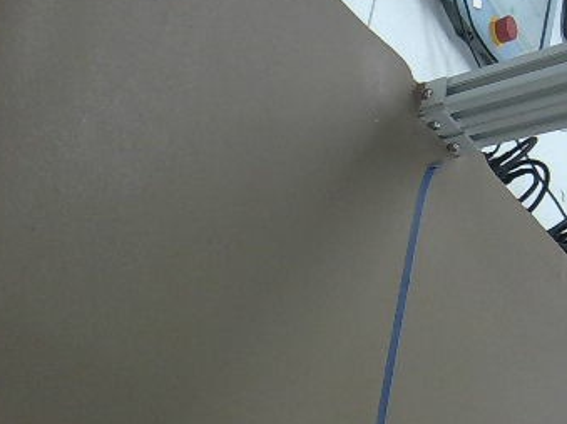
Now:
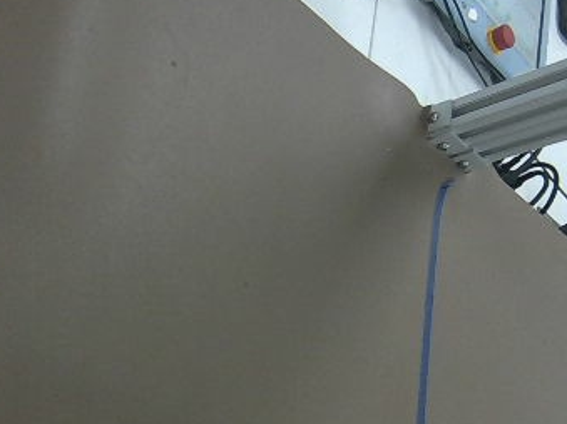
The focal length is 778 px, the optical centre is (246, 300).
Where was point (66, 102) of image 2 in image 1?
[27, 17]
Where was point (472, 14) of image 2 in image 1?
[476, 1]
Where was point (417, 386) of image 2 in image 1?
[382, 372]
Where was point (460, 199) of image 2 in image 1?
[446, 185]
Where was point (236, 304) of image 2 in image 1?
[196, 262]
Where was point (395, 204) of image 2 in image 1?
[378, 180]
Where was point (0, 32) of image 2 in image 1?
out of view
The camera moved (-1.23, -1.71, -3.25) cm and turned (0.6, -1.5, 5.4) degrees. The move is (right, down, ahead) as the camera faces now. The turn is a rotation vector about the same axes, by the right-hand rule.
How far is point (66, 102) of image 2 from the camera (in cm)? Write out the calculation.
Match in image 1: (27, 17)
Lens distortion: small
Without the rotation = (27, 17) rotated by (-0.6, 1.5, -5.4) degrees = (25, 49)
Disparity in y = 49 - 102 = -53 px
Pixels from centre = 49 - 300 = -251 px
Depth = (focal length * move down - pixels from centre * move ahead) / disparity = (778 * (-1.71) - (-251) * (-3.25)) / (-53) = (-1330.38 - 815.75) / (-53) = -2146.13 / (-53) = 40.5 cm
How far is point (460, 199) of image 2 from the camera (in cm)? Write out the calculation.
Match in image 1: (446, 185)
Lens distortion: small
Without the rotation = (446, 185) rotated by (-0.6, 1.5, -5.4) degrees = (456, 173)
Disparity in y = 173 - 199 = -26 px
Pixels from centre = 173 - 300 = -127 px
Depth = (focal length * move down - pixels from centre * move ahead) / disparity = (778 * (-1.71) - (-127) * (-3.25)) / (-26) = (-1330.38 - 412.75) / (-26) = -1743.13 / (-26) = 67.0 cm
